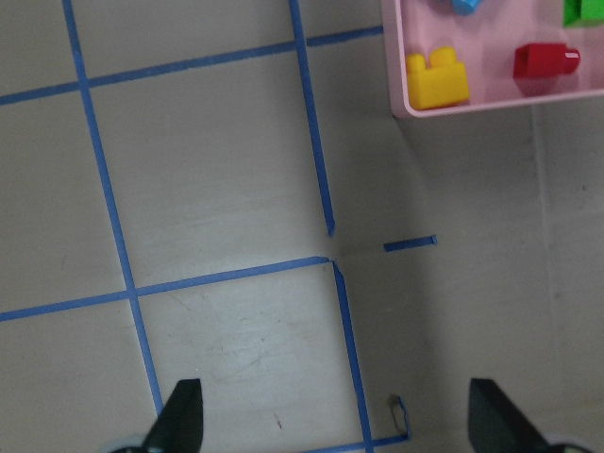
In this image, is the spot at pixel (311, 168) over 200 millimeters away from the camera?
yes
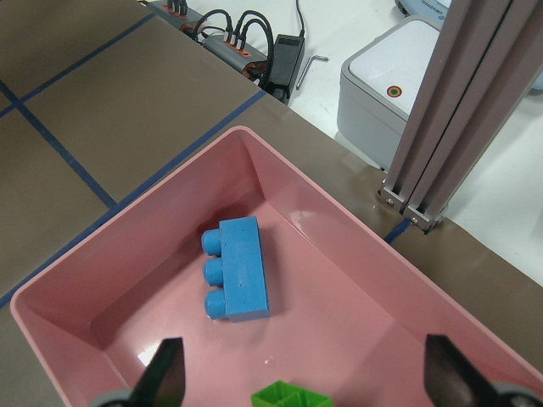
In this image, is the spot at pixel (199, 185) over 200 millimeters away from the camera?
yes
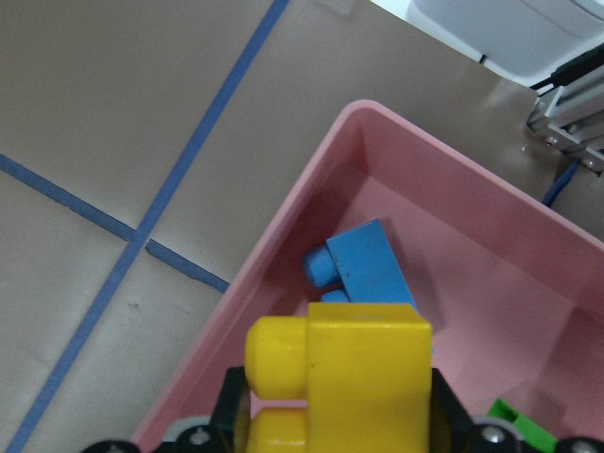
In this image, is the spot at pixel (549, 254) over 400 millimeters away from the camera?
no
